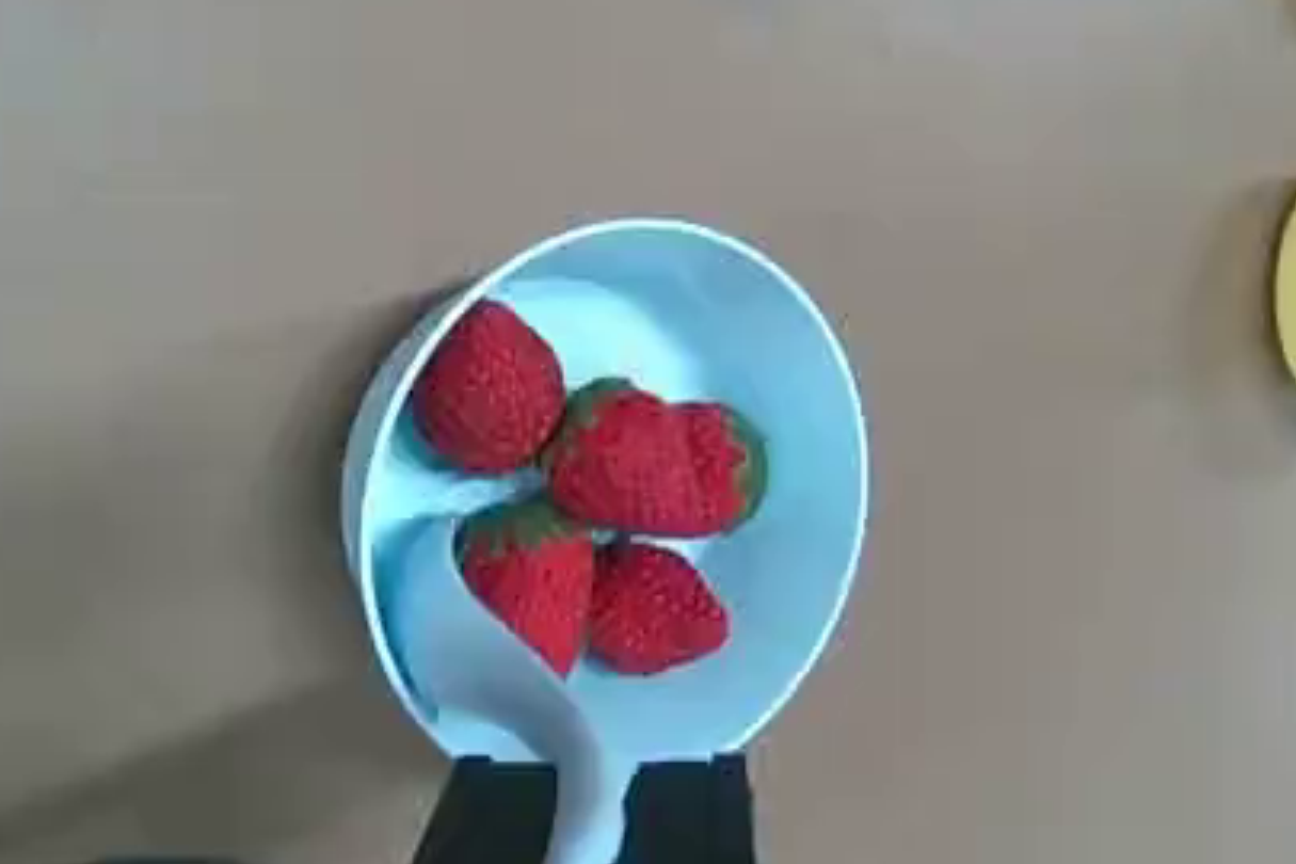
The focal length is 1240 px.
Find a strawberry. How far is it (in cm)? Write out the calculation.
Pixel: (628, 462)
Edges: (637, 533), (663, 401)
Size in the image = sqrt((663 - 637)^2 + (533 - 401)^2) = 135 px
Actual size ≈ 2.8 cm
Depth = focal length * actual size / size in the image = 1240 * 2.8 / 135 = 25.7 cm
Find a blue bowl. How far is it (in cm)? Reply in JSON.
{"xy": [833, 561], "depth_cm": 28.7}
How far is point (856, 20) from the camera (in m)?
0.338
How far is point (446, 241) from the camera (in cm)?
27.0
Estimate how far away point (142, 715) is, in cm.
24.1
